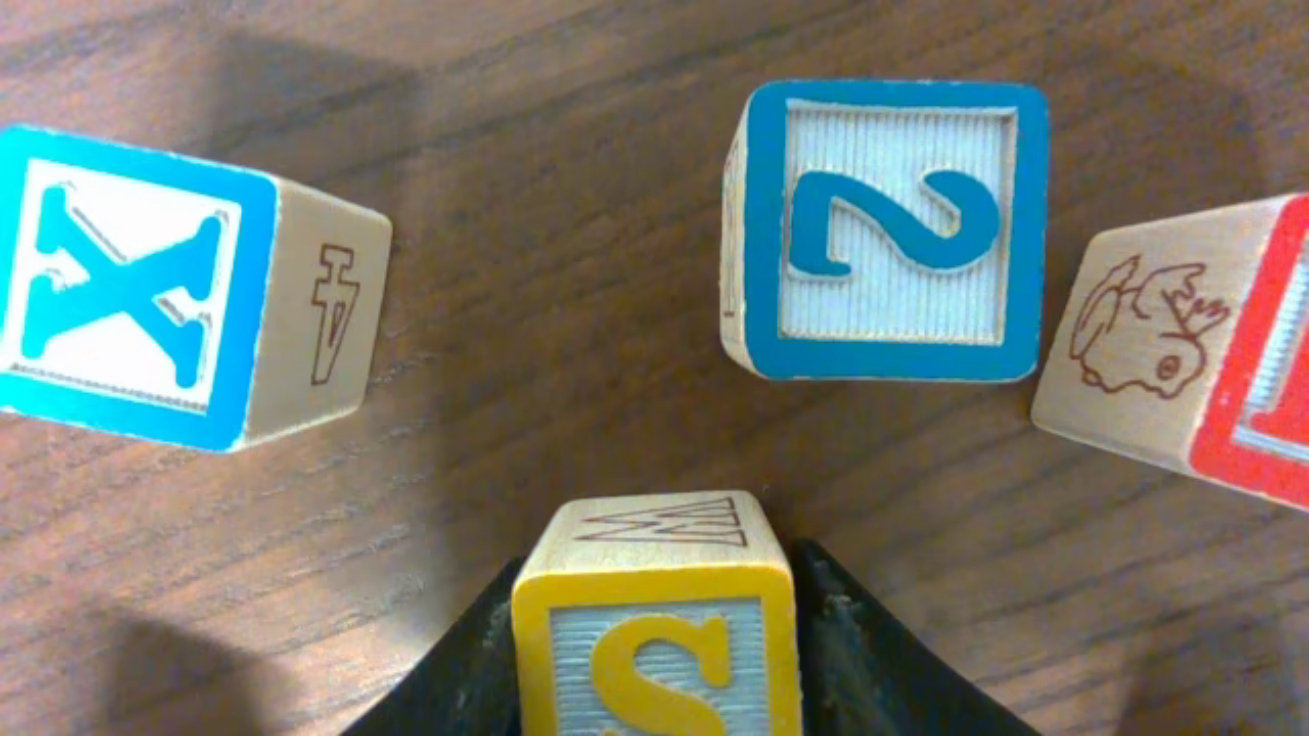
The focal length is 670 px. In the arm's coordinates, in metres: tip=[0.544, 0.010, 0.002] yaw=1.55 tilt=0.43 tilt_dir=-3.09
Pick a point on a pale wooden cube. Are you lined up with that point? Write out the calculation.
Pale wooden cube: pixel (1175, 381)
Going straight down, the gripper lands at: (646, 608)
Error right in the picture ≈ 0.057 m
Error up in the picture ≈ 0.033 m
Picture right, in the arm's axes = (cos(yaw), sin(yaw)) = (cos(1.55), sin(1.55)) = (0.021, 1.000)
Picture up, in the arm's axes = (-sin(yaw), cos(yaw)) = (-1.000, 0.021)
Move = error right * picture right + error up * picture up = 0.057 * (0.021, 1.000) + 0.033 * (-1.000, 0.021) = (-0.032, 0.058) m
Target = tip + move = (0.544, 0.010) + (-0.032, 0.058) = (0.512, 0.068) m
Length of the move = sqrt((-0.032)^2 + 0.058^2) = 0.066 m
Lined up (within 0.02 m)? 0.066 >= 0.02, so no
